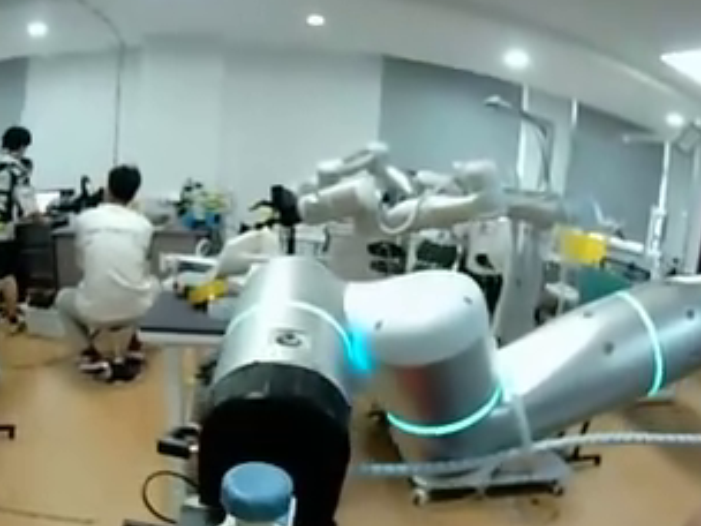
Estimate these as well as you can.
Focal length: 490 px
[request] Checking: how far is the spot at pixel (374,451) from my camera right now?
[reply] about 2.17 m
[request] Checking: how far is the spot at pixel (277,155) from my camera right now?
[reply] about 4.80 m
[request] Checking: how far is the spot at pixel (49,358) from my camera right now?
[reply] about 2.65 m
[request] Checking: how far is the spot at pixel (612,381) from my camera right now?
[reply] about 0.37 m
